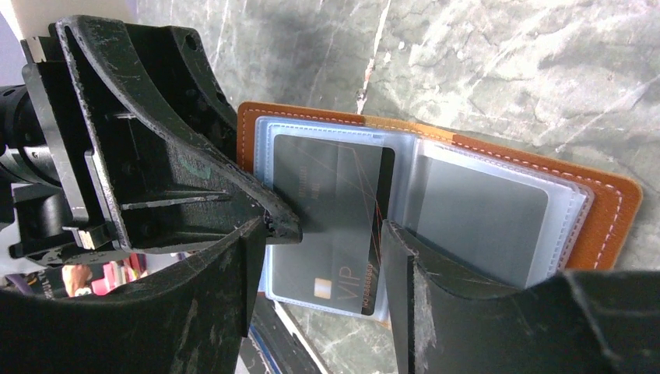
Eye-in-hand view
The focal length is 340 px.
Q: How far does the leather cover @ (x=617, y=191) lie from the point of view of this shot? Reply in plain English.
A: That's 3.6 inches.
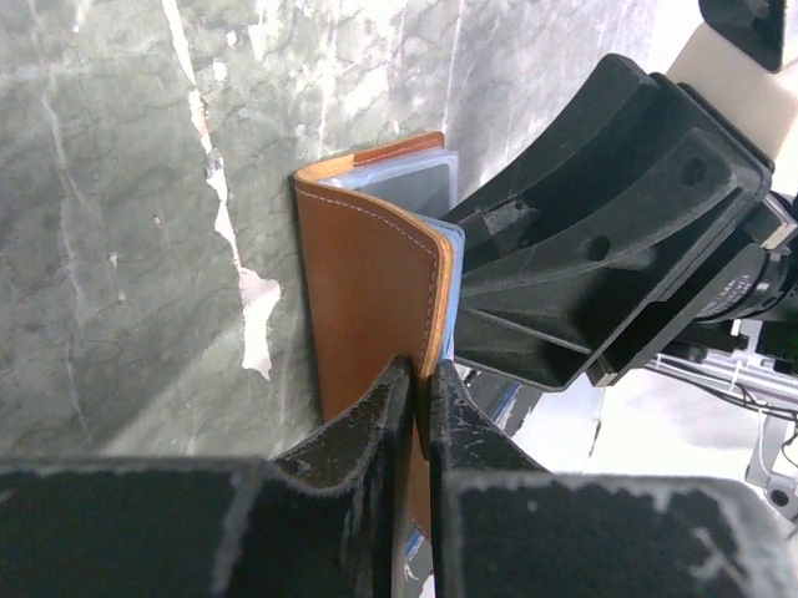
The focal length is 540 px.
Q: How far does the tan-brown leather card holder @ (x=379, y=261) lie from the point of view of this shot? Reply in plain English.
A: That's 5.6 inches.
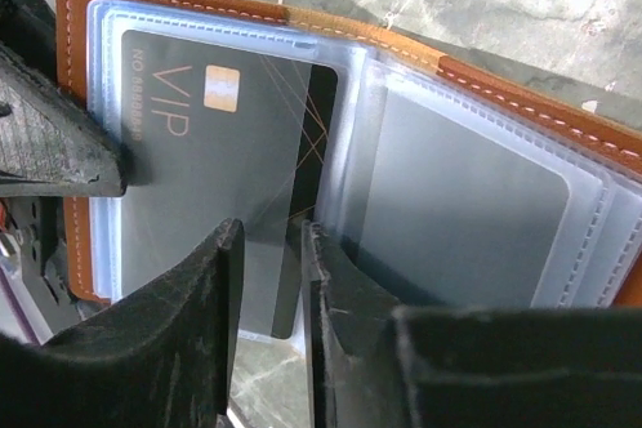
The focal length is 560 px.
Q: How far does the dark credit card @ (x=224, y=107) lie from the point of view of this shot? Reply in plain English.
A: That's 5.4 inches.
